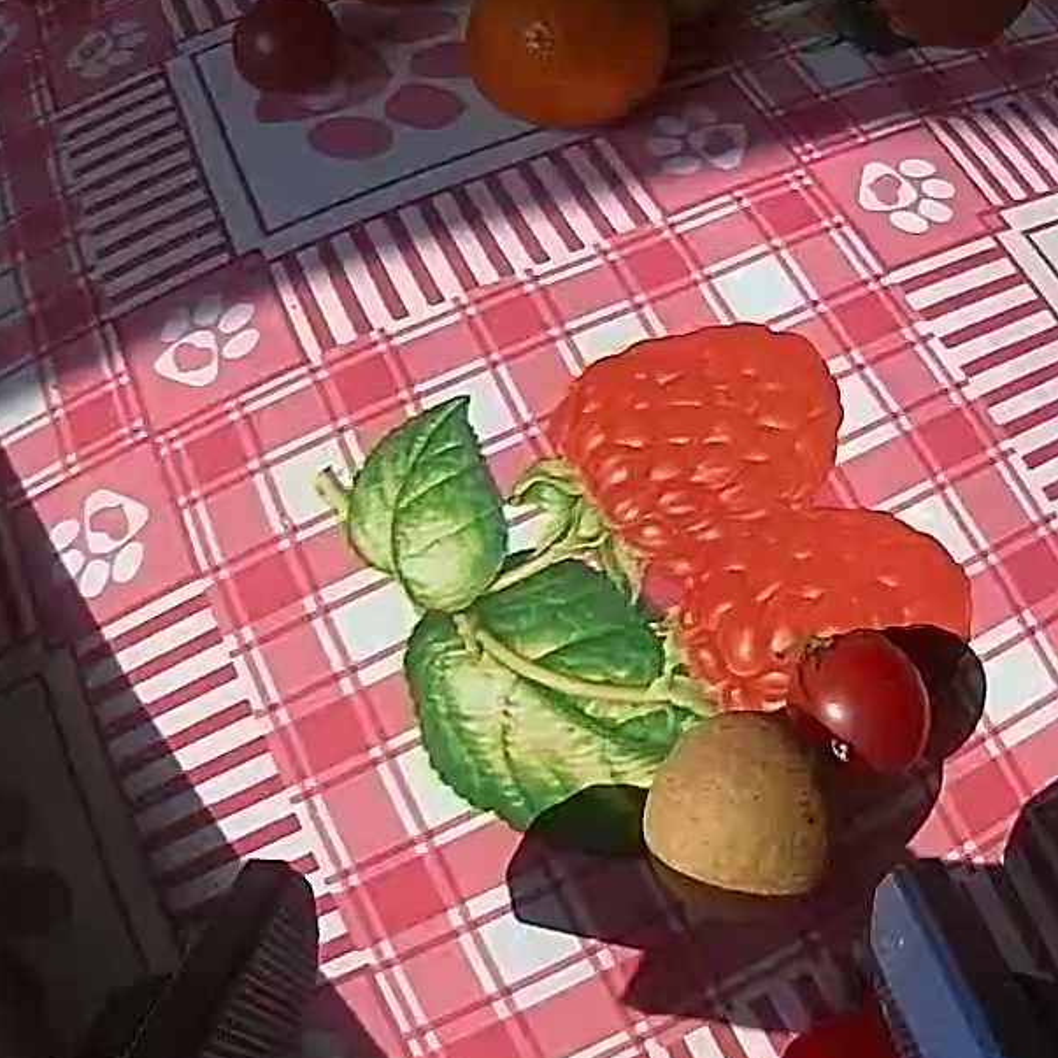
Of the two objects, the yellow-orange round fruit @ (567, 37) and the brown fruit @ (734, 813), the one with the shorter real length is the brown fruit.
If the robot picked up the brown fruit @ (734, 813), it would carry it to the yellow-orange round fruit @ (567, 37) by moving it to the left in the frame.
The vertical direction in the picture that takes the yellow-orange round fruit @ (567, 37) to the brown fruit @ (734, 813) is down.
